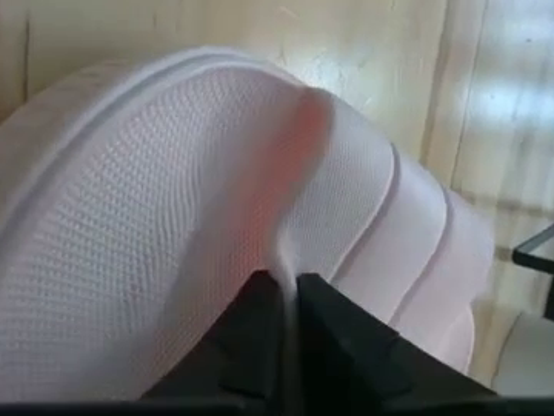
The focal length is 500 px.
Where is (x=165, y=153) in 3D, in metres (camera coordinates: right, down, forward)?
(-0.022, -0.011, 0.096)

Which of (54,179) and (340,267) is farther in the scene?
(340,267)

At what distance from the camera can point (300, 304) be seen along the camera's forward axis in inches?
3.71

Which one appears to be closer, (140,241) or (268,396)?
(268,396)

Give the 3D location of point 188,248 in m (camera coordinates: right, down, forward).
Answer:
(-0.019, 0.009, 0.107)

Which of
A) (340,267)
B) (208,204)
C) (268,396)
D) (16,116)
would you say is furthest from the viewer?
(340,267)

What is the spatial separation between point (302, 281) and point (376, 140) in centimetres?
4.6

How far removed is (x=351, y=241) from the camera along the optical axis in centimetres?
12.8

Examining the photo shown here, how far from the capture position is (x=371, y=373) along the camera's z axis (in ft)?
0.216

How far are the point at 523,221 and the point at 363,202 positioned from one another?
33.9 cm

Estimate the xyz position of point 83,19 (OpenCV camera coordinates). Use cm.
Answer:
(-3.8, -3.7, 9.6)

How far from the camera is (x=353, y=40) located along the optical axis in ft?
0.547

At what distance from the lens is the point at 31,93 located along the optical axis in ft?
0.313

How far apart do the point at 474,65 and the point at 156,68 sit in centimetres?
20.8

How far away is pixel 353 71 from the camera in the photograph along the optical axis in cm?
17.2

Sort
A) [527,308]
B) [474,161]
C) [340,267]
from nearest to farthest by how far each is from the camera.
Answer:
[340,267], [474,161], [527,308]

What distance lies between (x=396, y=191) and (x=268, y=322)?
67 mm

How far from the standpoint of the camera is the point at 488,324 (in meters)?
0.407

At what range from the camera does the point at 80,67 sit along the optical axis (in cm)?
10.1

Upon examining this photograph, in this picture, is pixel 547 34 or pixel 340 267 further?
pixel 547 34

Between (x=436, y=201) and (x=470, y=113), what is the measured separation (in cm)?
13.7

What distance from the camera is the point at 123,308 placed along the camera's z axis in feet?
0.326

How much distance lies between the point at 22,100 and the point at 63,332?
0.045m
